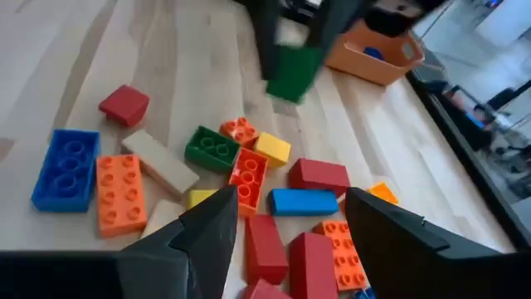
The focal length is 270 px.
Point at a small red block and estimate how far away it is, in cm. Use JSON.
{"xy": [266, 254], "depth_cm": 22.4}
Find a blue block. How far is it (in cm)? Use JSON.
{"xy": [63, 189], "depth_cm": 19.2}
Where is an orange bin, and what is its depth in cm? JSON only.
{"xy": [401, 50], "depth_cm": 54.5}
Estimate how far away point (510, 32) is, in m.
4.030
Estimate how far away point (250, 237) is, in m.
0.238
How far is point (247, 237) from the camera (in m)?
0.245
